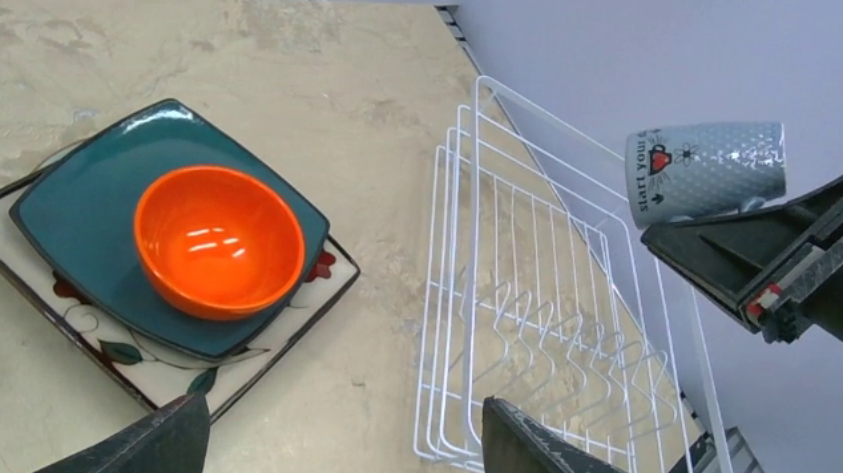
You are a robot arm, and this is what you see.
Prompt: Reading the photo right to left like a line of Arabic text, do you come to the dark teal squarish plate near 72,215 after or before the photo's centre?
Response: After

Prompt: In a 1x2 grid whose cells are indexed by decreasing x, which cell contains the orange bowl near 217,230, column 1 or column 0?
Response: Column 1

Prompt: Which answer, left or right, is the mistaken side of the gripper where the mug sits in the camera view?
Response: Left

